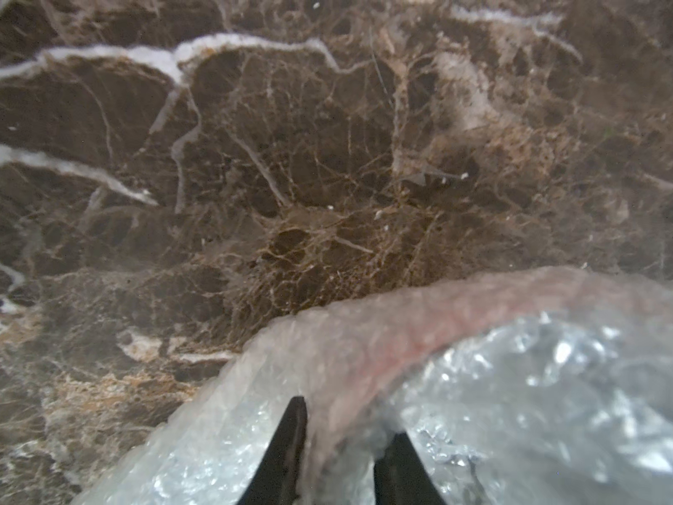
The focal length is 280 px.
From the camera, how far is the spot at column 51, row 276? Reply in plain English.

Relative to the camera, the spot at column 51, row 276 sits at a depth of 10.9 cm.

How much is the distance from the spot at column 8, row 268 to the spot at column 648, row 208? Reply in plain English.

The spot at column 648, row 208 lies at a distance from the spot at column 8, row 268 of about 27.3 cm.

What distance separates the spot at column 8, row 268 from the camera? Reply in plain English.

The range from the camera to the spot at column 8, row 268 is 10.7 cm.

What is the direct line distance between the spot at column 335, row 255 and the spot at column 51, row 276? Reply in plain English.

The segment joining the spot at column 335, row 255 and the spot at column 51, row 276 has a length of 10.9 cm.

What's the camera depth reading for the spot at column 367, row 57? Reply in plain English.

From where the picture was taken, the spot at column 367, row 57 is about 10.9 cm away.

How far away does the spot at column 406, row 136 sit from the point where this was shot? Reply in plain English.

In camera coordinates, the spot at column 406, row 136 has a depth of 11.5 cm.

